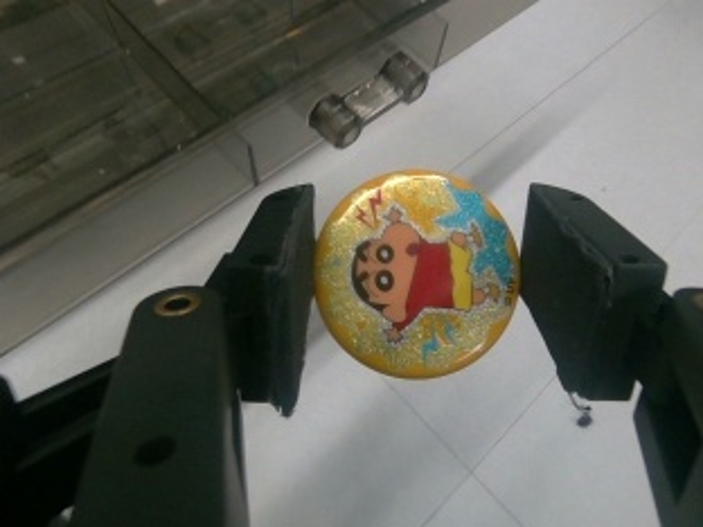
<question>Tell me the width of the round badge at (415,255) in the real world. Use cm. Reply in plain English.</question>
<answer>In reality, the round badge at (415,255) is 4.3 cm wide.</answer>
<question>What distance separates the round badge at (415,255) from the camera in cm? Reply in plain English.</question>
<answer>The distance from the camera to the round badge at (415,255) is 10.1 cm.</answer>
